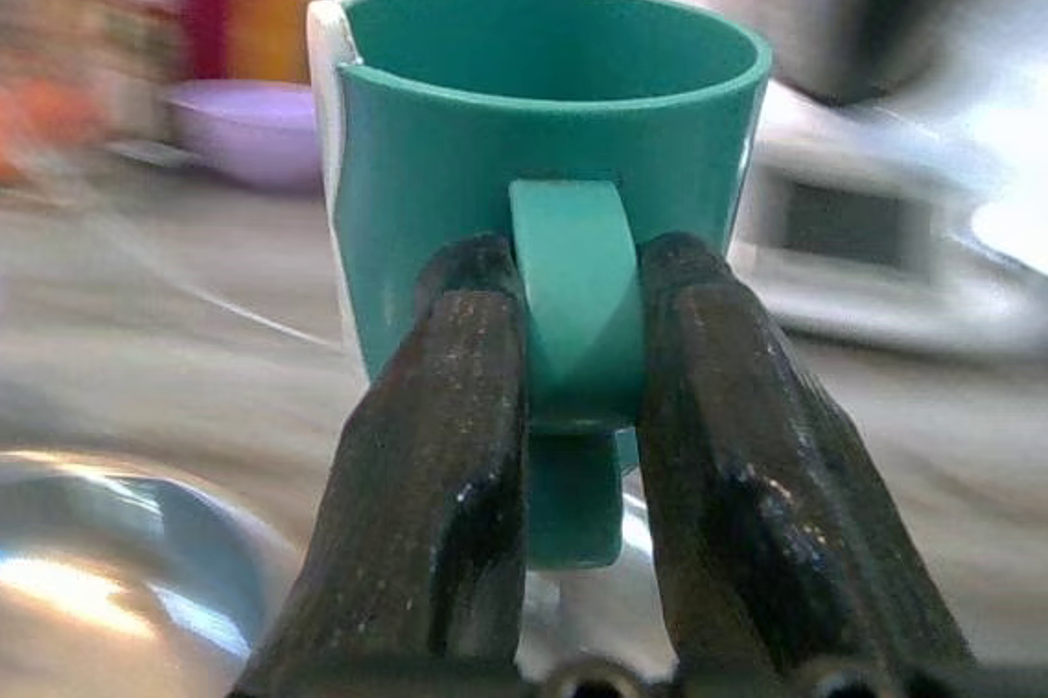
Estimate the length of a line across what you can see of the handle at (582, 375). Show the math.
Physical size ≈ 4.8 cm
Edges: (571, 181), (593, 564)
Apparent size = √((593 - 571)² + (564 - 181)²) = 384 px
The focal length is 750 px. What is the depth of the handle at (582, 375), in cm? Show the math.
Distance = focal length × physical size / apparent size = 750 × 4.8 / 384 = 9.4 cm
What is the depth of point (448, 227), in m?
0.11
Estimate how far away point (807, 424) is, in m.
0.06
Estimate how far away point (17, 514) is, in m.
0.20
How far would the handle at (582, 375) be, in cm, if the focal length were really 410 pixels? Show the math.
Distance = focal length × physical size / apparent size = 410 × 4.8 / 384 = 5.1 cm
